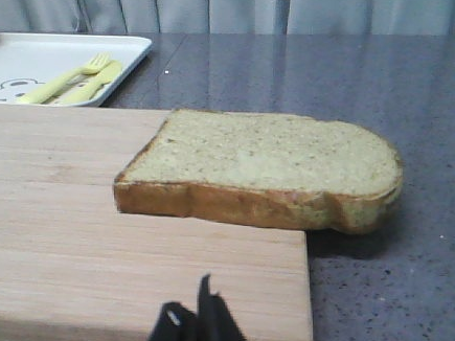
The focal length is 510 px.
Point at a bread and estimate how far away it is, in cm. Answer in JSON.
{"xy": [262, 167], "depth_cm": 27.5}
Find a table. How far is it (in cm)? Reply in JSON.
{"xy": [440, 305], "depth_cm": 22.5}
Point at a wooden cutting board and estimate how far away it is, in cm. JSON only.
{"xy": [10, 222], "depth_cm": 26.1}
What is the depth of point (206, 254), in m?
0.23
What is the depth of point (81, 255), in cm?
23.5
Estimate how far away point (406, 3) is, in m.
0.67
